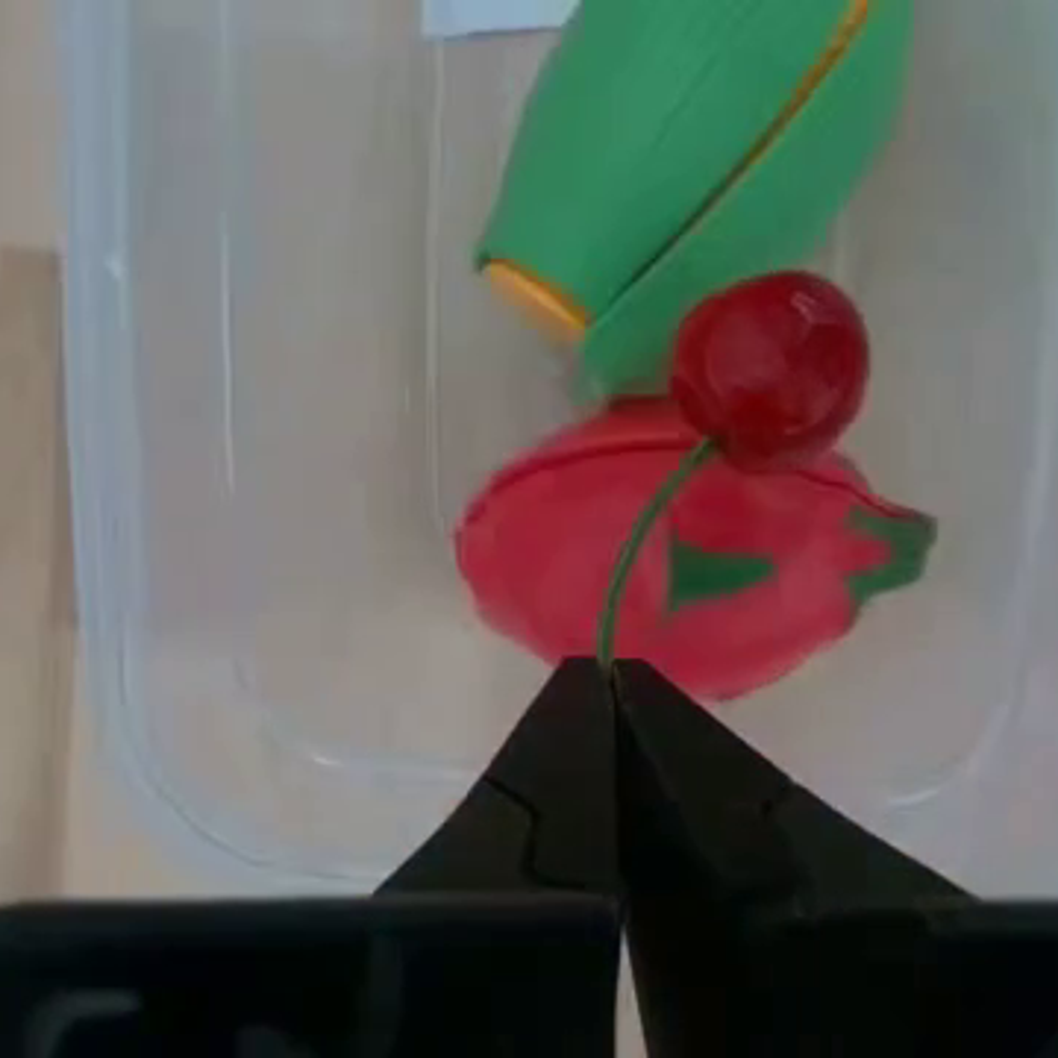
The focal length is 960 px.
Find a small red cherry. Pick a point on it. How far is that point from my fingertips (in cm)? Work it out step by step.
Where the fingertips would meet: pixel (628, 699), depth ≈ 10.9 cm
Small red cherry: pixel (771, 362), depth ≈ 11.6 cm
Ahead = object depth − fingertip depth = 11.6 − 10.9 = 0.7 cm
Right of the fingertips ≈ 1.8 cm
Down from the fingertips ≈ -4.0 cm
Distance = √(ahead² + right² + down²) = √(0.7² + 1.8² + (-4.0)²) = 4.4 cm
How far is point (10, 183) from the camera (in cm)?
19.2
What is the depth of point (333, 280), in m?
0.187
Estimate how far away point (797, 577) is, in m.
0.138
